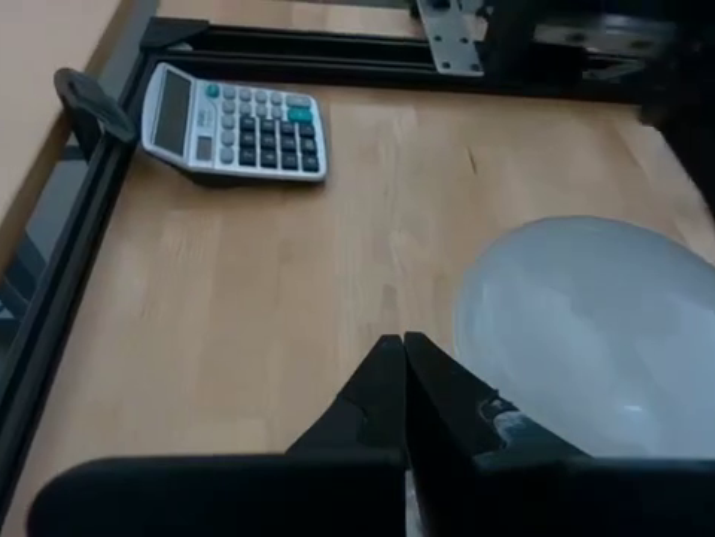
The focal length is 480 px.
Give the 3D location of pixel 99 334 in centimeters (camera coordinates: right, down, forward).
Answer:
(-16.1, 4.1, 29.9)

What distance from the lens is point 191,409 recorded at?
277mm

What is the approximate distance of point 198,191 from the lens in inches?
15.10

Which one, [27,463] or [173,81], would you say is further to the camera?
[173,81]

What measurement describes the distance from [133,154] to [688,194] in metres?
0.50

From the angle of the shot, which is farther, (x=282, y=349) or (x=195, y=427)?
(x=282, y=349)

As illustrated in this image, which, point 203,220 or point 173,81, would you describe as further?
point 173,81

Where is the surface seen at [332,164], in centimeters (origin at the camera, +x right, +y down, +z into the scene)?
(-2.1, -9.0, 41.9)

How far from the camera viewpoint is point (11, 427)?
0.798 feet

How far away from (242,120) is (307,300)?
17.6cm

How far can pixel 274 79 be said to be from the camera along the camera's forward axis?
1.589ft

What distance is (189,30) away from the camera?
1.597 feet

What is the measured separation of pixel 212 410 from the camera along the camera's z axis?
0.28 metres

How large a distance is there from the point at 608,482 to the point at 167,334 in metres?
0.30

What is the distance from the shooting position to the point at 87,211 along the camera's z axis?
0.34m

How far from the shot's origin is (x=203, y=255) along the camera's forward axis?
34.5 centimetres

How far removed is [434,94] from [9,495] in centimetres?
47.1
